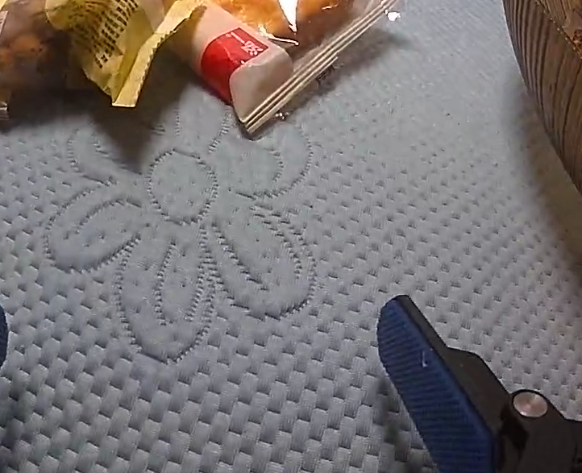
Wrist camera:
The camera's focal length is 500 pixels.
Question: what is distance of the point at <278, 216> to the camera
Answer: 15.9 cm

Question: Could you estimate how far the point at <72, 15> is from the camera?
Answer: 14.4 cm

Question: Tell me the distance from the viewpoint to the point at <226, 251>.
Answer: 14.9 cm

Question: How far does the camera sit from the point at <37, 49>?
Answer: 14.9 cm

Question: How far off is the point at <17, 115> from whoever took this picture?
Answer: 16.5 cm

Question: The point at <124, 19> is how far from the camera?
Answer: 14.4 cm

